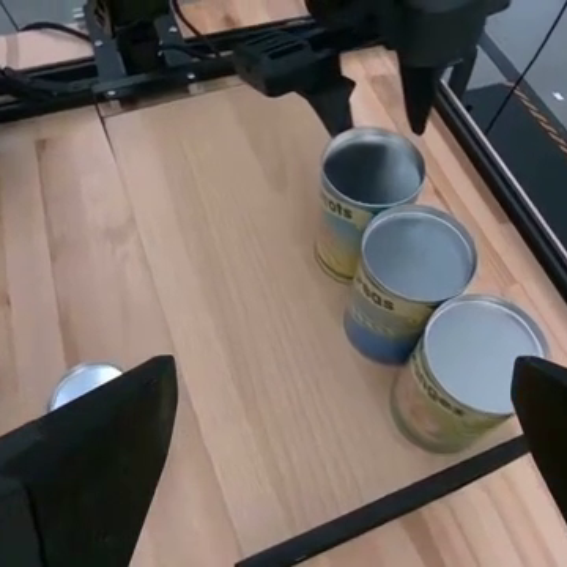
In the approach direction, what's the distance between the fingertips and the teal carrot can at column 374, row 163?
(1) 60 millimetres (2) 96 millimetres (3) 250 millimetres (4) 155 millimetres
3
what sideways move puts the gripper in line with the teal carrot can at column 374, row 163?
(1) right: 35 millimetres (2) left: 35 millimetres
1
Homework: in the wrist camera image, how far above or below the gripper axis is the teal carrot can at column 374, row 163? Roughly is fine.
Up: 14 millimetres
